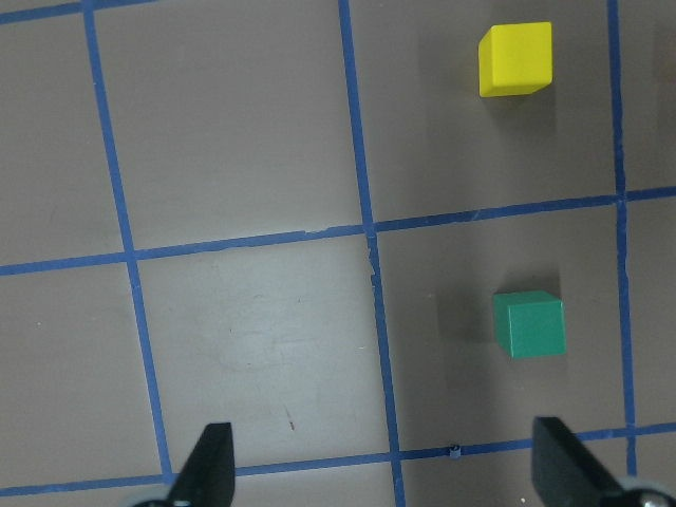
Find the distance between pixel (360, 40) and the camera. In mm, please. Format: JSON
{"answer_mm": 458}
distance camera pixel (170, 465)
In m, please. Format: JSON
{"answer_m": 0.518}
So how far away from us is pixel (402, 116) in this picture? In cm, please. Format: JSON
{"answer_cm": 46.6}
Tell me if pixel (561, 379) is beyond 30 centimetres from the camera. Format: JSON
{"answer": true}
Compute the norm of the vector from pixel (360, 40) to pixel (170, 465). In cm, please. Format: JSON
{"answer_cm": 47.3}
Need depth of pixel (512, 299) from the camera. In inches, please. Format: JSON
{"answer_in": 18.1}
